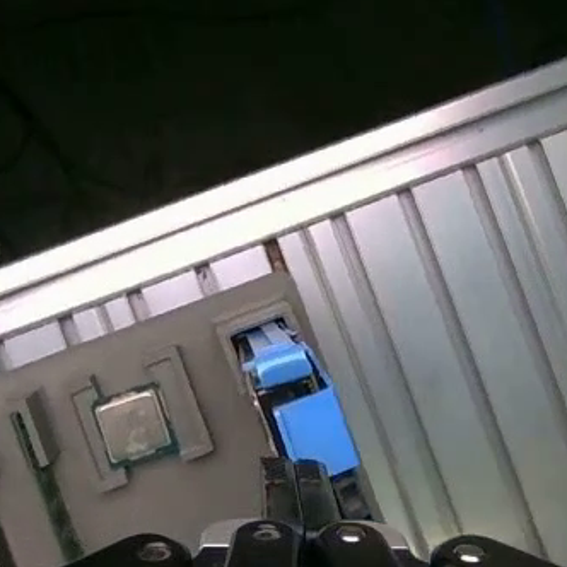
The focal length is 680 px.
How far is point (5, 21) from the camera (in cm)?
119.6
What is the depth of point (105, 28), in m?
1.20
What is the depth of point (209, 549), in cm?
11.3
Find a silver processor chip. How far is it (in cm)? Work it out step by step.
Location: (132, 419)
Edge pixels: (123, 394), (143, 456)
Apparent size = √((143 − 123)² + (456 − 394)²) = 65 px
True size ≈ 3.4 cm
Depth = focal length × true size ÷ apparent size = 680 × 3.4 ÷ 65 = 35.6 cm
